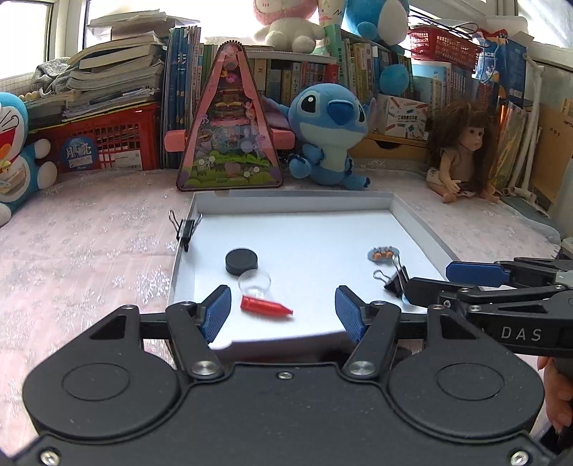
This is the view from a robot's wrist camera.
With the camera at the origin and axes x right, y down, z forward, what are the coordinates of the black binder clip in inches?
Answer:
(4.5, 2.1, 10.1)
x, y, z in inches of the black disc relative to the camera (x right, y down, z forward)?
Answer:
(-1.7, 1.4, 10.4)
